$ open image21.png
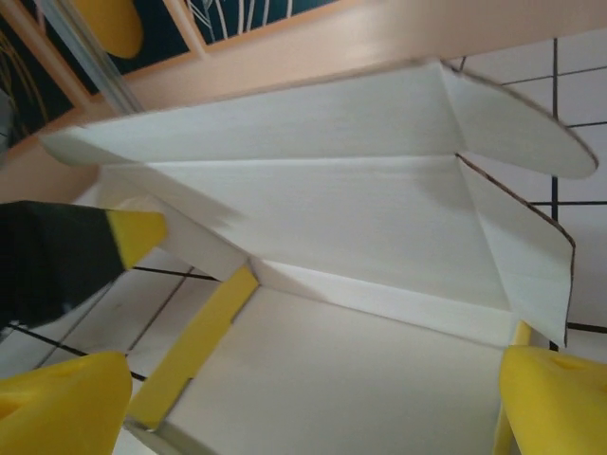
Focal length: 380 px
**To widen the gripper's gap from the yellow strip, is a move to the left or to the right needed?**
Right

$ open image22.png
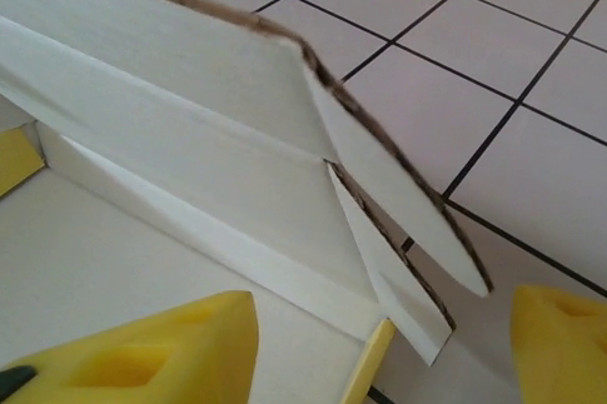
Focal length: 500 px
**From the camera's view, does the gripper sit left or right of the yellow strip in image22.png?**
Right

